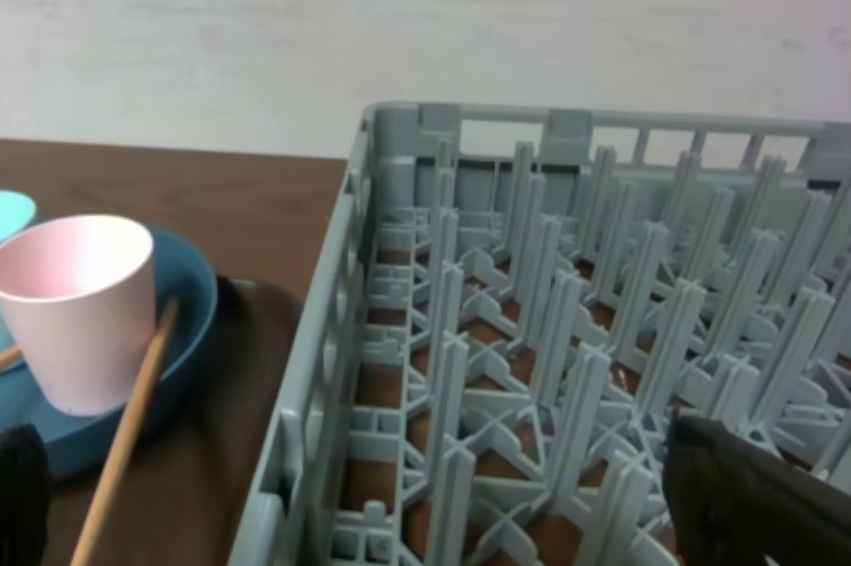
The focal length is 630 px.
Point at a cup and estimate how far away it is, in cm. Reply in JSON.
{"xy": [72, 270], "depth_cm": 32.8}
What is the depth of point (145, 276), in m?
0.30
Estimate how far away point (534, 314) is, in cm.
36.8
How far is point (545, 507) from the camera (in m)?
0.27
